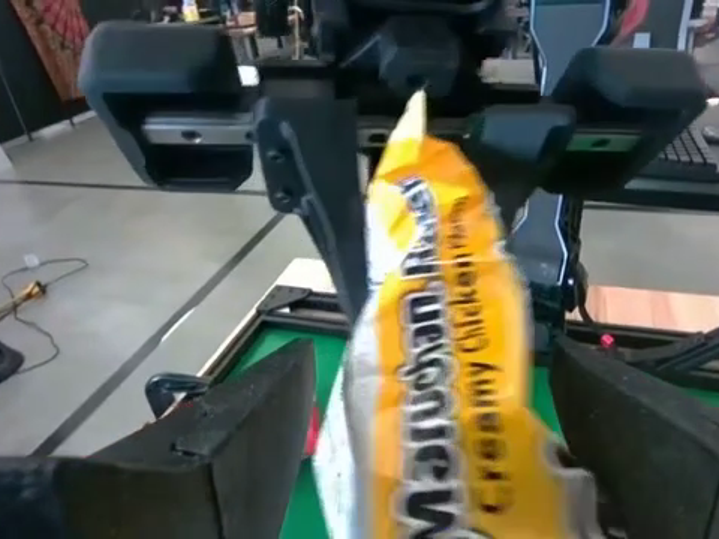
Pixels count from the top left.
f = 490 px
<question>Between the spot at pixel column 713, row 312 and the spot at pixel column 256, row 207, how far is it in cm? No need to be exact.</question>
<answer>290 centimetres</answer>
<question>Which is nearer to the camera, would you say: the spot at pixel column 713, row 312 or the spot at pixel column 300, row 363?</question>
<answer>the spot at pixel column 300, row 363</answer>
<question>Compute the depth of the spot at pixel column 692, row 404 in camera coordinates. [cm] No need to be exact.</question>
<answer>7 centimetres</answer>
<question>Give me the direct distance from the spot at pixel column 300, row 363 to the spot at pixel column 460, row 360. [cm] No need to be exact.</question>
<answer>3 centimetres</answer>
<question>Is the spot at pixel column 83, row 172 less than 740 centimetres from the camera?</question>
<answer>yes</answer>
